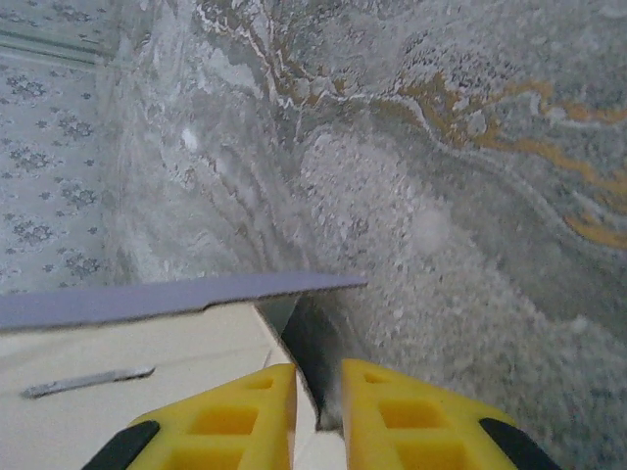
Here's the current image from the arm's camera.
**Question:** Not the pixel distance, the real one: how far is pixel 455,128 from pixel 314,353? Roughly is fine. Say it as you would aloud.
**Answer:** Four inches.

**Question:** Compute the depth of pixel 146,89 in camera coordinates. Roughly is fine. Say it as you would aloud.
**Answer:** Fourteen inches.

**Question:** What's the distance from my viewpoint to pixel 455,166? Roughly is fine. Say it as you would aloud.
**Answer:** Four inches.

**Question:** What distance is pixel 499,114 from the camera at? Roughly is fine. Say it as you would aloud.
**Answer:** Three inches.

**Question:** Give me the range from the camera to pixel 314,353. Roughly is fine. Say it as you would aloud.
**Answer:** Six inches.

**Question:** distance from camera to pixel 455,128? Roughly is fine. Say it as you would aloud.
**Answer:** Four inches.

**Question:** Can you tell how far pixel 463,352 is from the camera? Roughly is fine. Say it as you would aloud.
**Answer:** Four inches.

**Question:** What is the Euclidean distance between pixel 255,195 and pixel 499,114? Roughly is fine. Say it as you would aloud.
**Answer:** Five inches.

